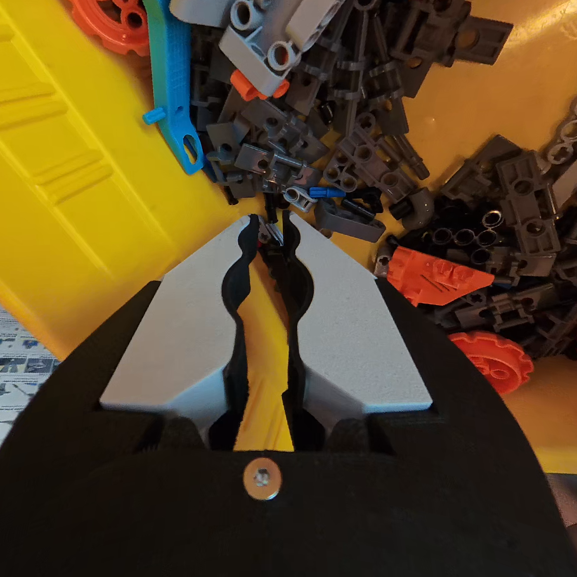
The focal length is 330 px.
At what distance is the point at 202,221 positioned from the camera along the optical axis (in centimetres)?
14.4

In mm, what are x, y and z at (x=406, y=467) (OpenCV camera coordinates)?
(18, 27, 56)

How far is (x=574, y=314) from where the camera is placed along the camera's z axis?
14.0 cm

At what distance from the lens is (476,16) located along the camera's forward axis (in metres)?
0.099

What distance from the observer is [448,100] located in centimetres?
11.6

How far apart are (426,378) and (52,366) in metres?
1.182

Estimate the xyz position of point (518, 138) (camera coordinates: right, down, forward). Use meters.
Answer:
(0.083, -0.056, 0.119)

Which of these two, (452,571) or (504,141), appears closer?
(452,571)

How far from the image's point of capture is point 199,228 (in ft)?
0.464

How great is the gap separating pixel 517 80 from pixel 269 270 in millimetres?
129

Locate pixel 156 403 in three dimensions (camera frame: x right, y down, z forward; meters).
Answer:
(-0.026, 0.022, 0.067)

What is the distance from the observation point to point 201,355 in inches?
2.96

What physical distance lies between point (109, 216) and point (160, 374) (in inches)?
2.59

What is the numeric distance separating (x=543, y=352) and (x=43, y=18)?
9.05 inches

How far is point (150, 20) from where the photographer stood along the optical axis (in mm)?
92

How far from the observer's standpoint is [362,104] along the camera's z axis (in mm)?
115

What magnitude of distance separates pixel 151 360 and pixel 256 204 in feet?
0.350

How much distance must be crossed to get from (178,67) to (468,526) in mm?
138

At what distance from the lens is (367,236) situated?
15.0 cm
